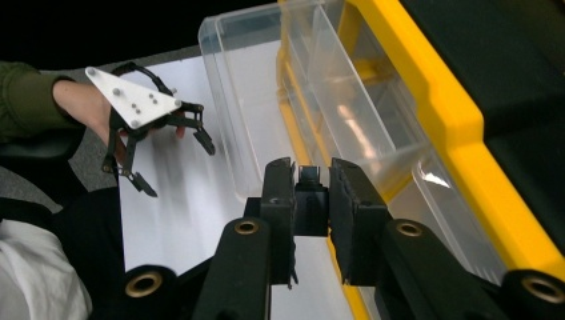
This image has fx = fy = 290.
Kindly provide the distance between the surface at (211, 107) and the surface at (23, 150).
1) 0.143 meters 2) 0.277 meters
2
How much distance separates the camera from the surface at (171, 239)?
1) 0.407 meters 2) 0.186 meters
1
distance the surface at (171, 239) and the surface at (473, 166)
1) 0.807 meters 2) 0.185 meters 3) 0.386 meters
3
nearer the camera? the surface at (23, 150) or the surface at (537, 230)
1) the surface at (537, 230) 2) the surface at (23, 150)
1
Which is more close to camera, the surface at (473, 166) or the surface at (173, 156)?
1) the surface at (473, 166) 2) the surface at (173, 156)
1
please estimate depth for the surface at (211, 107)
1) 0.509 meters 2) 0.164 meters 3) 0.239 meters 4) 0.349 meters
1
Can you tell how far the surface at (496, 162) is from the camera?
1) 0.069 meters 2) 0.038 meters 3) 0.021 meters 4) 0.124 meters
4
